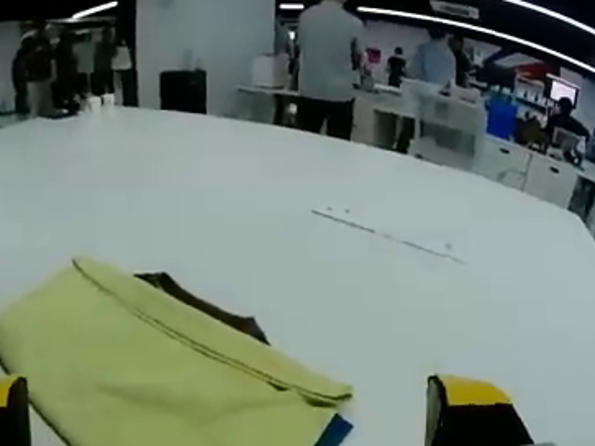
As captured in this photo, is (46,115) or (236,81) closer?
(46,115)

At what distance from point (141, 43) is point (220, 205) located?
3.183 metres

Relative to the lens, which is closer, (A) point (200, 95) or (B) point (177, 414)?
(B) point (177, 414)

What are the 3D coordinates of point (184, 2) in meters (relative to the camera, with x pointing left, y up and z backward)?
(0.917, 2.016, -2.558)

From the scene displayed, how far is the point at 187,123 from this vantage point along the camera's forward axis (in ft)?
4.055

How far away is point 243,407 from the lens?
254 mm

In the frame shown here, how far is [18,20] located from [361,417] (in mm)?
6260

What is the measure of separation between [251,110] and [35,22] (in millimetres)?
4070

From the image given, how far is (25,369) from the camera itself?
0.225 meters

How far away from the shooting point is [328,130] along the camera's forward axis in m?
2.226

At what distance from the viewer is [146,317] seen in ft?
1.084

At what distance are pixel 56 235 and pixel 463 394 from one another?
576 millimetres

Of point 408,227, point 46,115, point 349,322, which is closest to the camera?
point 349,322

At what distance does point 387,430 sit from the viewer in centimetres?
25.8

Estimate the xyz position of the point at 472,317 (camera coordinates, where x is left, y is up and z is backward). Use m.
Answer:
(-0.238, -0.120, -0.408)

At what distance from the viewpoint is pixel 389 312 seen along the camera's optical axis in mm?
407

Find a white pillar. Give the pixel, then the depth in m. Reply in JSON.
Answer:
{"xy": [205, 9], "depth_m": 2.519}

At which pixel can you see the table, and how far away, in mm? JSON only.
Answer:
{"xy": [495, 328], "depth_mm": 391}

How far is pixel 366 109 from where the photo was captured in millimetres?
2392
